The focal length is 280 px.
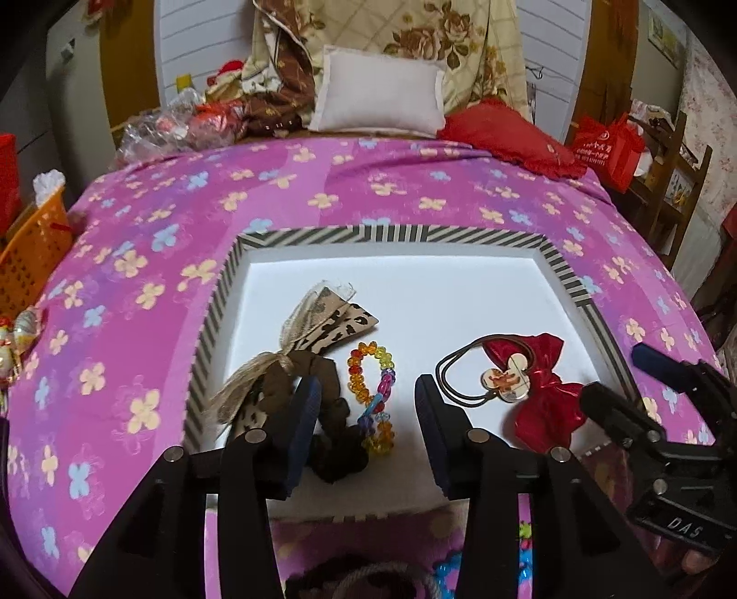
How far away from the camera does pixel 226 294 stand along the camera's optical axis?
0.681 feet

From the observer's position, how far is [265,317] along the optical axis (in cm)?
22.2

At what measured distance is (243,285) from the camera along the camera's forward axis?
0.241m

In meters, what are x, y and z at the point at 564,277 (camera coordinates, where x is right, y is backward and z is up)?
(0.205, -0.244, 0.034)

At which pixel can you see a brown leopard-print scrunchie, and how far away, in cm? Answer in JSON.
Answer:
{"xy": [318, 323], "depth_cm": 18.5}

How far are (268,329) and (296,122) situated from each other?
0.753 m

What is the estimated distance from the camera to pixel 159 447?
14.4 cm

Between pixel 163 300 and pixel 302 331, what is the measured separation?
17.3 centimetres

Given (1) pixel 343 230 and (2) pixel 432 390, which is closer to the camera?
(2) pixel 432 390

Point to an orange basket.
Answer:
[32, 249]

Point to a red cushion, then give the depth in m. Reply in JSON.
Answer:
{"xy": [507, 134], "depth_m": 0.560}

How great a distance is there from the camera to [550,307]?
0.247 metres

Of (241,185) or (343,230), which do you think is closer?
(343,230)

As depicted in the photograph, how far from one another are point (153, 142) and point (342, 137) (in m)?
0.574

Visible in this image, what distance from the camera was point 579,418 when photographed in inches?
5.89

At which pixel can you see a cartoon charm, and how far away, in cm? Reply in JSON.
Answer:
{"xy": [516, 382], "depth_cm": 17.9}

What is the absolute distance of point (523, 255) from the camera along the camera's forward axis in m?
0.289

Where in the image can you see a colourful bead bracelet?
(376, 383)

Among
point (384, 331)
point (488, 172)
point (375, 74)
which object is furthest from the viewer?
point (375, 74)

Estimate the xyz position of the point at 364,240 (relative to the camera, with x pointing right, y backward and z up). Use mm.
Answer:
(-4, -260, 65)

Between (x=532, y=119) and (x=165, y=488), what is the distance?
1347 millimetres

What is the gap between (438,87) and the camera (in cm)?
71.7
